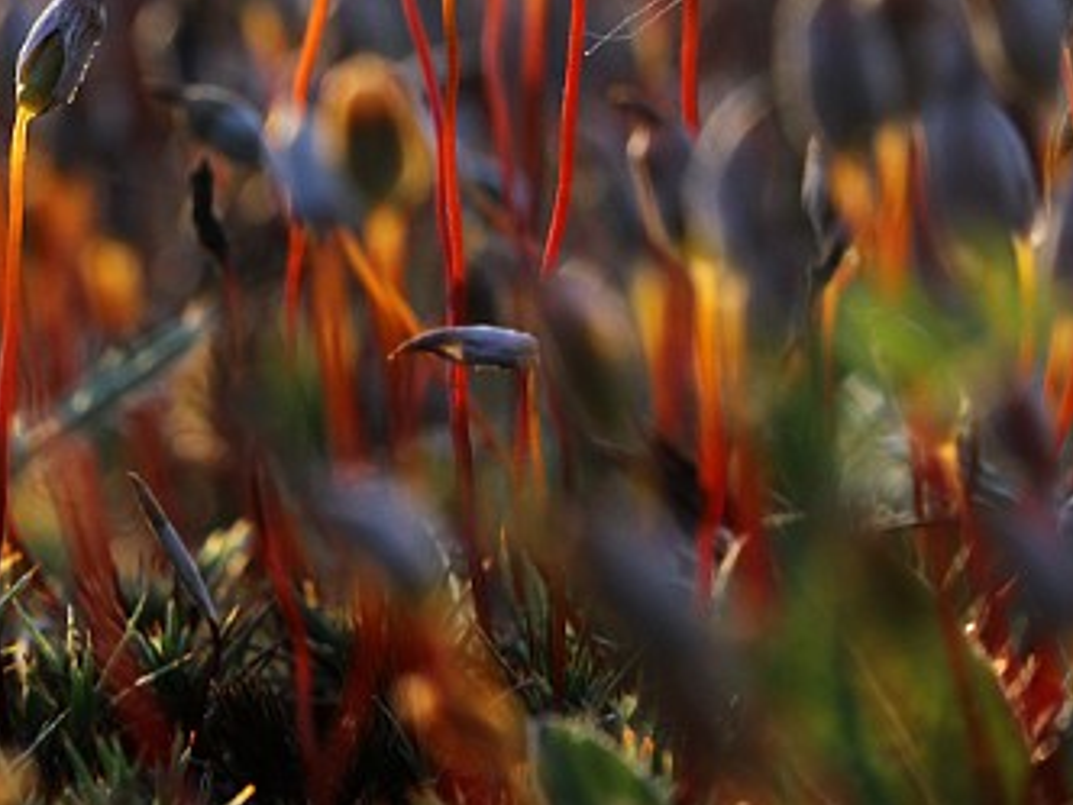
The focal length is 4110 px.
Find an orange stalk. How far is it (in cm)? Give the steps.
Pixel: (4, 415)
Endpoints: (4, 732), (17, 105)
Apparent size = √((17 − 4)² + (732 − 105)²) = 627 px
Actual size ≈ 2.1 cm
Distance from the camera = focal length × actual size ÷ apparent size = 4110 × 2.1 ÷ 627 = 13.8 cm
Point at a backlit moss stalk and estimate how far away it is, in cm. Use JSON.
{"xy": [37, 95], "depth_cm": 14.0}
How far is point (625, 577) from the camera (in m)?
0.118
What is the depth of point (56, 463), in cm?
16.5
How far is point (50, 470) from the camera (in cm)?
16.5
